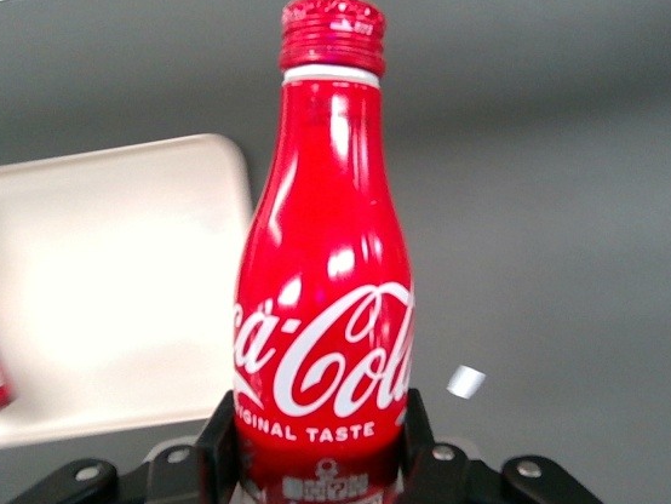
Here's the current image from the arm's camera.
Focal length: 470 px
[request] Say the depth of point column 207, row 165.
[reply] 44.2 cm.
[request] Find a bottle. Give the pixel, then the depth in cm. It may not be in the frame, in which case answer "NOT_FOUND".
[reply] column 325, row 301, 10.4 cm
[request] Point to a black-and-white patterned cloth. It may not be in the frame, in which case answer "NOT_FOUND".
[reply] NOT_FOUND
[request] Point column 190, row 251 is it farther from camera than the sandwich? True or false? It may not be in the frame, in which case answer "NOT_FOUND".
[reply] NOT_FOUND
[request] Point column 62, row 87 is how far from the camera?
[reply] 44.4 cm.
